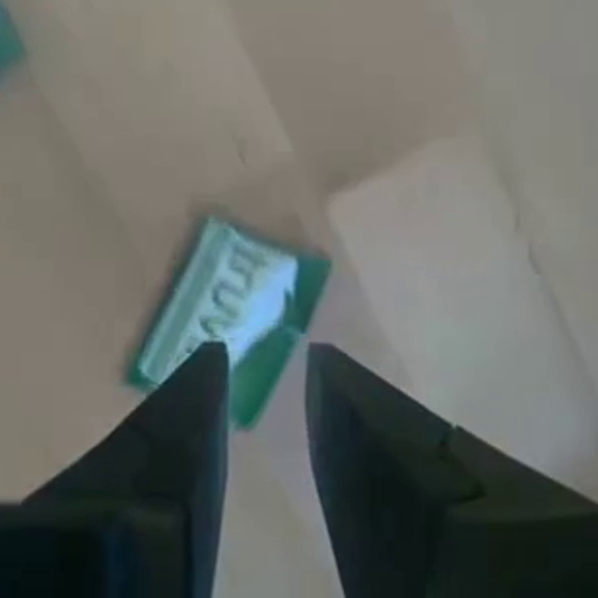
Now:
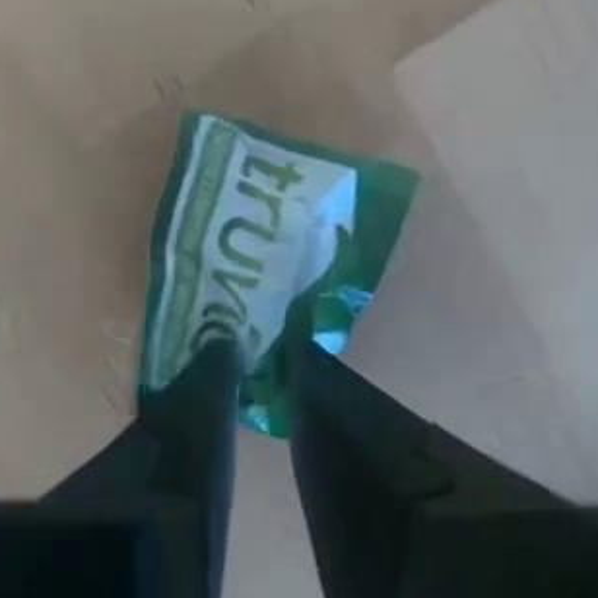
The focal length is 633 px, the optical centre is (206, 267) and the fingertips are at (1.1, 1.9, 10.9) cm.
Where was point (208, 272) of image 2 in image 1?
[196, 317]
